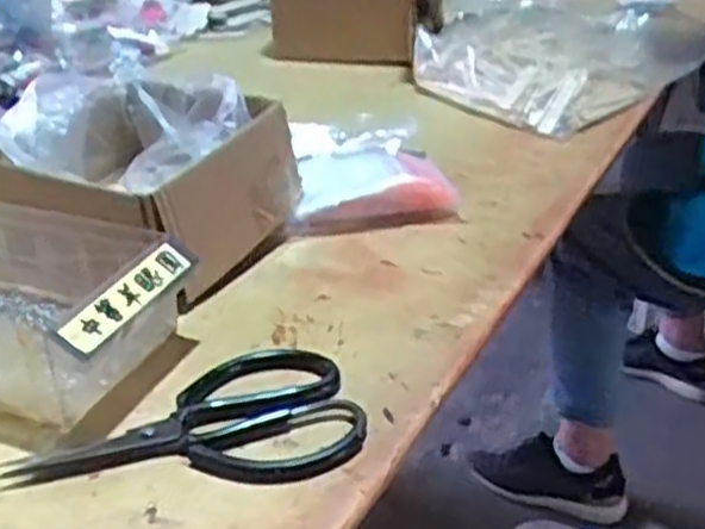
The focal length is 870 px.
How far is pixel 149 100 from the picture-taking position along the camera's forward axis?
28.54 inches

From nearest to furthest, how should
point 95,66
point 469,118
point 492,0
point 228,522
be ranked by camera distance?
point 228,522 < point 469,118 < point 95,66 < point 492,0

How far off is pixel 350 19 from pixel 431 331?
2.085 feet

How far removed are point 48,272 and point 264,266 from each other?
15.5cm

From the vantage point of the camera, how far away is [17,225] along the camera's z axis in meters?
0.598

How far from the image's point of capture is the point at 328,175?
737mm

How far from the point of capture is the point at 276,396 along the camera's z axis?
0.504 m

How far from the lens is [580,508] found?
147.6cm

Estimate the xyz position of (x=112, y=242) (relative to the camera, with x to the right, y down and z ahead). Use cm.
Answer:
(-15.7, -1.4, 57.2)

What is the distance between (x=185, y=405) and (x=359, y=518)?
124 mm

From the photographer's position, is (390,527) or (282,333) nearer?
(282,333)

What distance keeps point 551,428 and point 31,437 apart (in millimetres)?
1189

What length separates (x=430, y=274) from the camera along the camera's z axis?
2.109 feet

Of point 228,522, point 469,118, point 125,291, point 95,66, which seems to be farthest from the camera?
point 95,66

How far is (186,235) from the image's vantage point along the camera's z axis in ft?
1.886

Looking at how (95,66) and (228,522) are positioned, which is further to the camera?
(95,66)

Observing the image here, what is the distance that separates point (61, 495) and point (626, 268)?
0.956m

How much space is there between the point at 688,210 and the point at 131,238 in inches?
32.27

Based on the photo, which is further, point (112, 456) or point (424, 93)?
point (424, 93)

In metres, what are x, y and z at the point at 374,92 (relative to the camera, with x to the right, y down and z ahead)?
(0.027, -0.209, 1.058)

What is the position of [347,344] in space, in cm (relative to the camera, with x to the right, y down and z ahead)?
(-0.3, 5.2, 56.0)

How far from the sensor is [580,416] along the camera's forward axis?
1.417 m

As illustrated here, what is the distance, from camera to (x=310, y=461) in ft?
1.507
